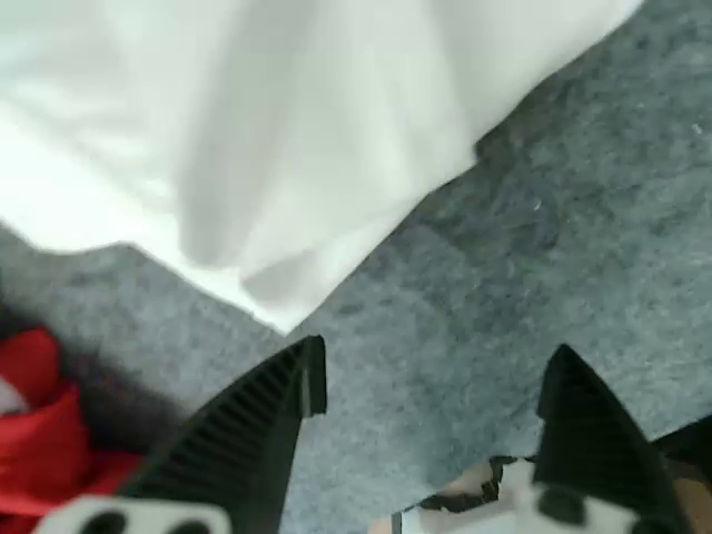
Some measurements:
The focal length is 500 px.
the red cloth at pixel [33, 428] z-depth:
14.3 centimeters.
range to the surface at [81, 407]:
17.4 centimeters.
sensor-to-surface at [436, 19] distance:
11.3 centimeters.
